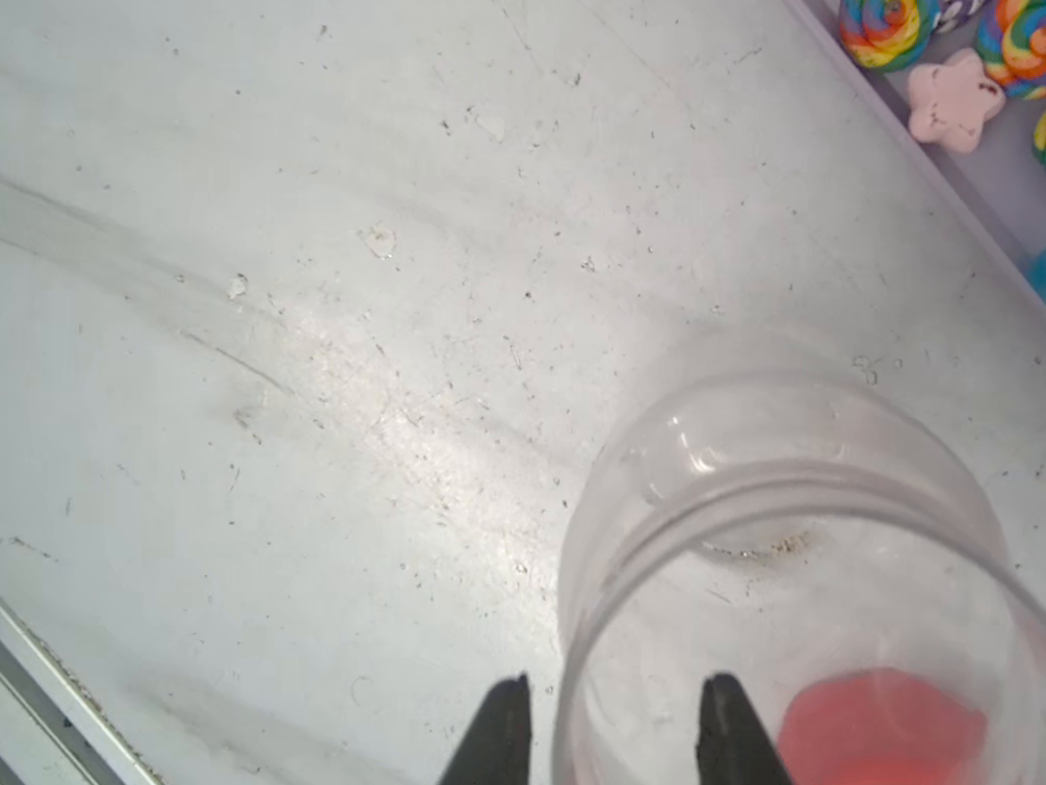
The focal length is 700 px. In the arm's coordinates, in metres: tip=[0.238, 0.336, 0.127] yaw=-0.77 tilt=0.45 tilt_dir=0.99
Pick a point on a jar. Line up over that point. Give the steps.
Jar: at (810, 450)
Going straight down, the gripper lands at: (651, 490)
Error right in the picture ≈ 0.045 m
Error up in the picture ≈ 0.012 m
Picture right, in the arm's axes = (cos(yaw), sin(yaw)) = (cos(-0.77), sin(-0.77)) = (0.718, -0.696)
Picture up, in the arm's axes = (-sin(yaw), cos(yaw)) = (0.696, 0.718)
Move = error right · picture right + error up · picture up = 0.045 · (0.718, -0.696) + 0.012 · (0.696, 0.718) = (0.041, -0.023) m
Goal = tip + move = (0.238, 0.336) + (0.041, -0.023) = (0.279, 0.313) m
Distance to move = √(0.041² + (-0.023)²) = 0.047 m
Lined up already (within 0.02 m)? 0.047 ≥ 0.02, so no
